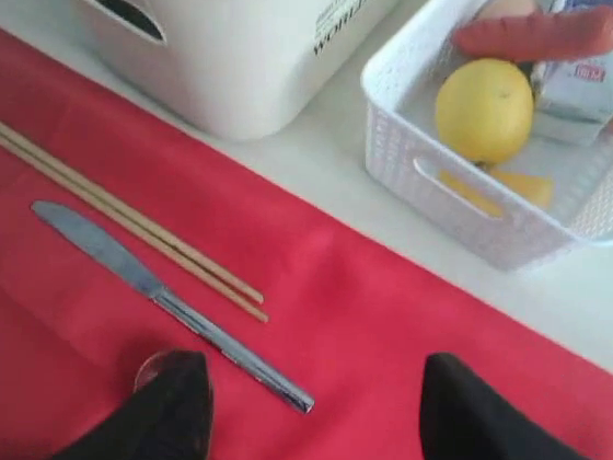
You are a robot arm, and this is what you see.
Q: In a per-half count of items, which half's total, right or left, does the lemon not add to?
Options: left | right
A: left
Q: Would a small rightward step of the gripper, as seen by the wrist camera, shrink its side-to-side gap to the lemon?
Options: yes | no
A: yes
